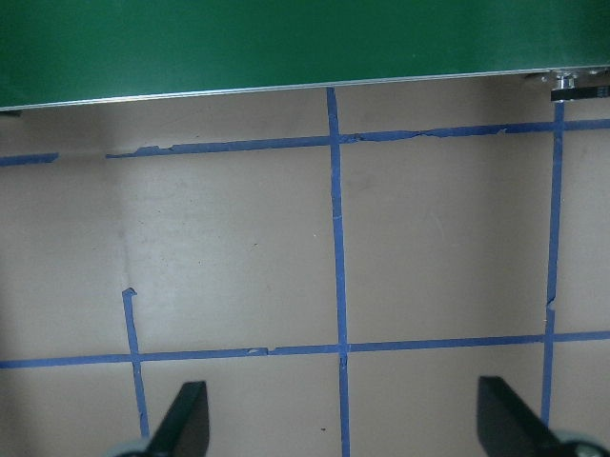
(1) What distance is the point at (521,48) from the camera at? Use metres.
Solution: 0.388 metres
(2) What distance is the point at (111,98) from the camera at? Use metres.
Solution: 0.398 metres
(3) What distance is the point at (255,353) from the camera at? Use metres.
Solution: 0.519 metres
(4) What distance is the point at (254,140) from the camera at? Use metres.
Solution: 0.475 metres
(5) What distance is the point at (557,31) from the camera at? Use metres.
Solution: 0.386 metres
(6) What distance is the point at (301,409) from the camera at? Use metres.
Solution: 0.532 metres
